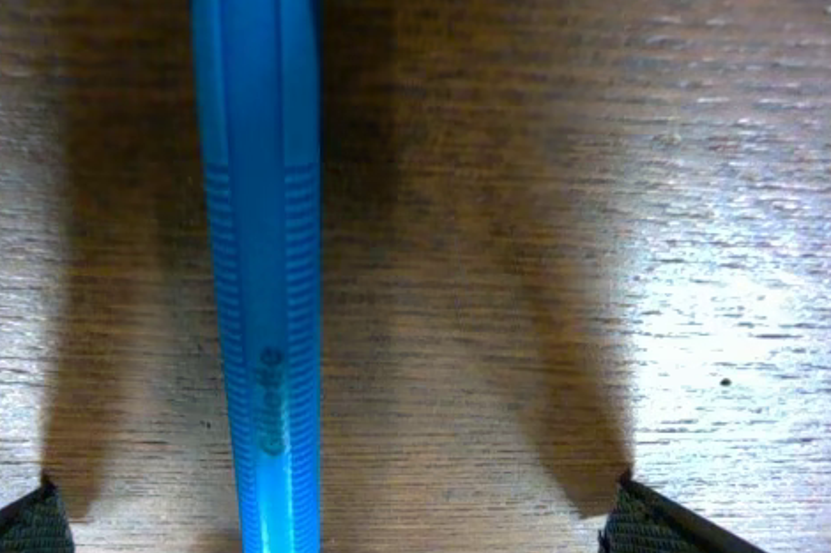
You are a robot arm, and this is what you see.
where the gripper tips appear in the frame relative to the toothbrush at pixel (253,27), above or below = Below.
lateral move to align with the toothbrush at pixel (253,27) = Left 0.6 cm.
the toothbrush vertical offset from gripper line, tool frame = Up 7.3 cm.
